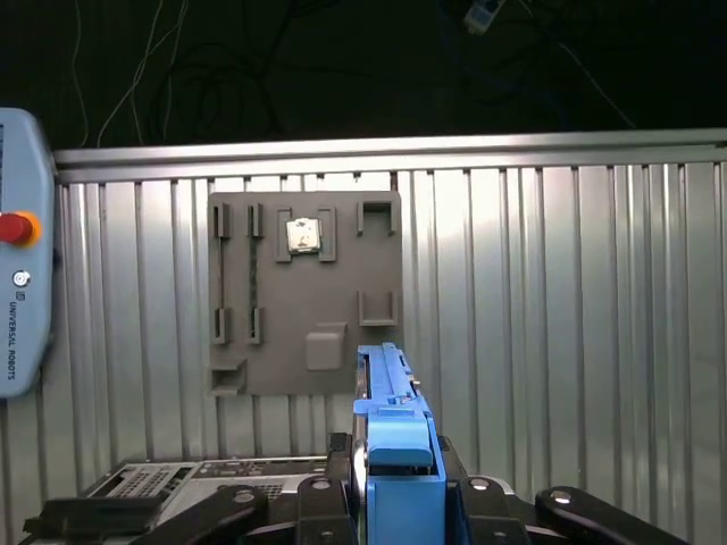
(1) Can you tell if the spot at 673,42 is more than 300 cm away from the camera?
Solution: no
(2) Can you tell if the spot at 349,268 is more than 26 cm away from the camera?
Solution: yes
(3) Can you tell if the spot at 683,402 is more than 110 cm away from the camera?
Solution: no
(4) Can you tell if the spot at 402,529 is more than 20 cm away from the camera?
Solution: no
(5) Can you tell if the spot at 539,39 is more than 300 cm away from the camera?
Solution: no
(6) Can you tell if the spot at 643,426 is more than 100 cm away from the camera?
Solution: no
